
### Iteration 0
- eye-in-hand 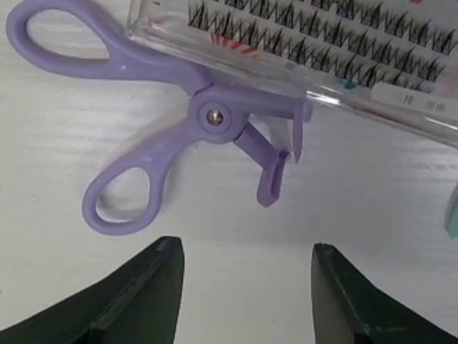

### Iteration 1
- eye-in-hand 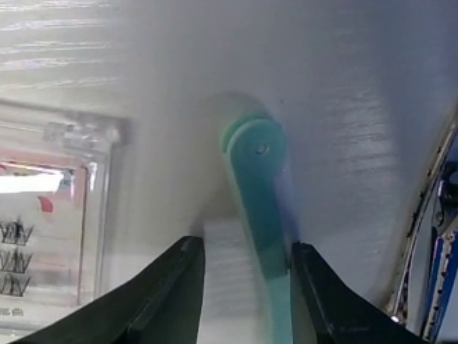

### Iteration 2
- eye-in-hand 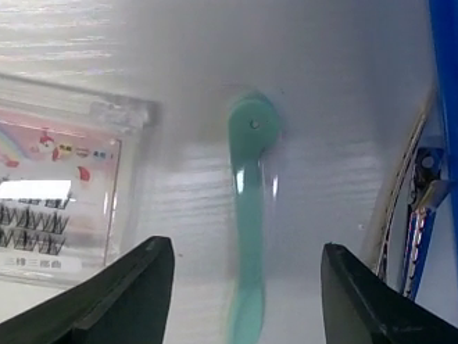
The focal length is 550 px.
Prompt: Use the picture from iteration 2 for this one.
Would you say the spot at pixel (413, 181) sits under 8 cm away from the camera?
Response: No

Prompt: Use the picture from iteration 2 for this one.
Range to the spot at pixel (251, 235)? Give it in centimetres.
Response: 18.2

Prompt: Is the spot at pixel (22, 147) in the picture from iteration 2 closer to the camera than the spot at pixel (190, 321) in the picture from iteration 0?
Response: Yes

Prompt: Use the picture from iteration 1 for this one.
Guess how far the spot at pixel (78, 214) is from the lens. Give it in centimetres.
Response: 14.5

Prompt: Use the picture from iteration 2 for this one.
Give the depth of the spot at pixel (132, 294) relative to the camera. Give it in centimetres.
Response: 10.9

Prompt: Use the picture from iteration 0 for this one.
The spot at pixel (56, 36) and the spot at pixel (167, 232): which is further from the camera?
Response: spot at pixel (167, 232)

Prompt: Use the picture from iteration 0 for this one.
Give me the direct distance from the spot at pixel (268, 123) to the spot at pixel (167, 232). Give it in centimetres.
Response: 6.1

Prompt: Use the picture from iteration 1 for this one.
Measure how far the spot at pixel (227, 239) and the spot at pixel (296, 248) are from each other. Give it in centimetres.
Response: 2.3

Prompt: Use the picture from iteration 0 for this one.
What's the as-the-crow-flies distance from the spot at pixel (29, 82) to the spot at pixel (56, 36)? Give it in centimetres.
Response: 2.0

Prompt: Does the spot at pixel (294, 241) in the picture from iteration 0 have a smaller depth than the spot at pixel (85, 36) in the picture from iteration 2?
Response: No

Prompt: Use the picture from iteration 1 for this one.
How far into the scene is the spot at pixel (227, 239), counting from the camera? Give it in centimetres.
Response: 15.1

